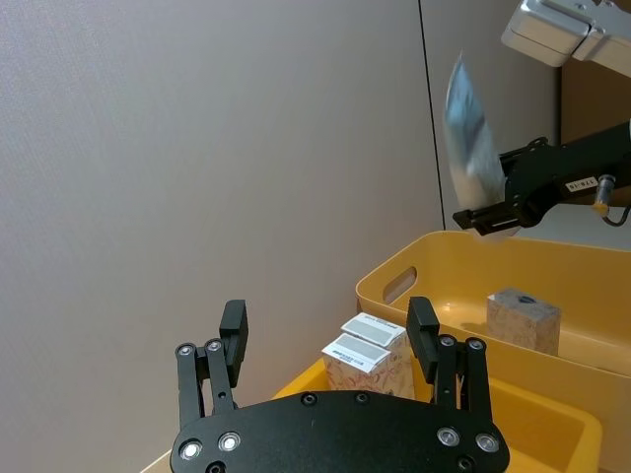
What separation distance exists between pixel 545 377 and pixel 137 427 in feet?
1.105

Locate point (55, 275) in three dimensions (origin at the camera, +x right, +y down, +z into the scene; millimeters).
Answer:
(-179, 26, 266)

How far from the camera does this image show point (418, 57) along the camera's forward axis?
49.5 centimetres

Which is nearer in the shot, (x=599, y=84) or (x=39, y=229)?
(x=39, y=229)

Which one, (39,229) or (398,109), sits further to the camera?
(398,109)

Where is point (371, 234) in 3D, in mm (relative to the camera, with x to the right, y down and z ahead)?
(71, -5, 486)

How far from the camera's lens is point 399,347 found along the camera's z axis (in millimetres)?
387

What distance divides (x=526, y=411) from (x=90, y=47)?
0.437m

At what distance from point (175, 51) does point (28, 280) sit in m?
0.195

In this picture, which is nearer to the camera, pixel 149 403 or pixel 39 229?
pixel 39 229

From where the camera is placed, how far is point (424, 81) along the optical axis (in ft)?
1.676

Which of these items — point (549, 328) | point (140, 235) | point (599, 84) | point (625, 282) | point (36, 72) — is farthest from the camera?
point (599, 84)

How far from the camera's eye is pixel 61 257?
26.7 centimetres

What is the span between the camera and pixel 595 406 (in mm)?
290

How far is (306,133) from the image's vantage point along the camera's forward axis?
39.4 cm

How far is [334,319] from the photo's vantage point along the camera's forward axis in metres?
0.462

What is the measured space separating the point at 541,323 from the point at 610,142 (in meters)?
0.172

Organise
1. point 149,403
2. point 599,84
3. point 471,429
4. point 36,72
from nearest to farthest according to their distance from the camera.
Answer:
point 471,429
point 36,72
point 149,403
point 599,84

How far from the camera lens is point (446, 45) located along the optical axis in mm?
531

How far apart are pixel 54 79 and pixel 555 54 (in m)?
0.319

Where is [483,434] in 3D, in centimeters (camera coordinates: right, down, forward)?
(5.3, 6.1, 12.0)

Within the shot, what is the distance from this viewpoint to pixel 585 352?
44.9 centimetres

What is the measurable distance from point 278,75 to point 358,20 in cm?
12.9
